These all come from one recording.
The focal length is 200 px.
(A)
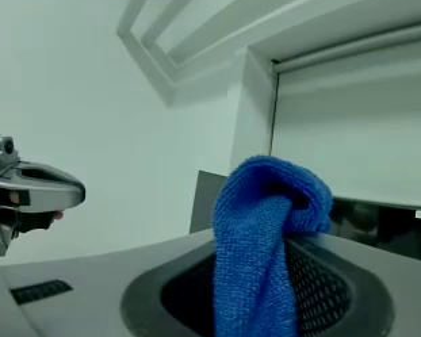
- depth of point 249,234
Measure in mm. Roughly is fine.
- Approx. 84 mm.
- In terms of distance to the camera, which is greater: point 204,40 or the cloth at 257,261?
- Point 204,40.
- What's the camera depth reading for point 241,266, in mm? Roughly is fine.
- Approx. 81 mm.
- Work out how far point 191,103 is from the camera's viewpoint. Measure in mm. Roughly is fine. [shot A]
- Approx. 1275 mm.
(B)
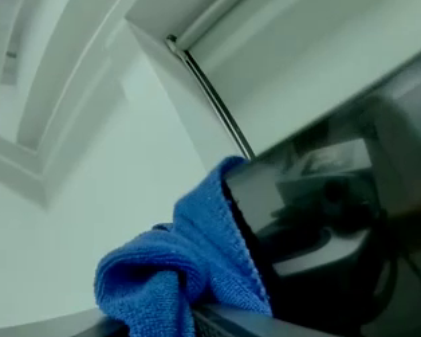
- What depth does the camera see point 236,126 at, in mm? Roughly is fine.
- Approx. 540 mm.
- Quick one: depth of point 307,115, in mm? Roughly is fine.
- Approx. 455 mm.
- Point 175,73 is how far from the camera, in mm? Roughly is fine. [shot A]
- Approx. 1519 mm.
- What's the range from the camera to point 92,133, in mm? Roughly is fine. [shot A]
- Approx. 1274 mm.
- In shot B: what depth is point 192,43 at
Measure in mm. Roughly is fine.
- Approx. 623 mm.
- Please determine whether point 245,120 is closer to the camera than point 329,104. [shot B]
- Nope.
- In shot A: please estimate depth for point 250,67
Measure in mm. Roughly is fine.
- Approx. 872 mm.
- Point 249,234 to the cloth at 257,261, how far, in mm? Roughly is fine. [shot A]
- Approx. 11 mm.
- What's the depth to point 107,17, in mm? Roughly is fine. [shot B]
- Approx. 553 mm.
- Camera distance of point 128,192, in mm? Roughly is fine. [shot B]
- Approx. 447 mm.
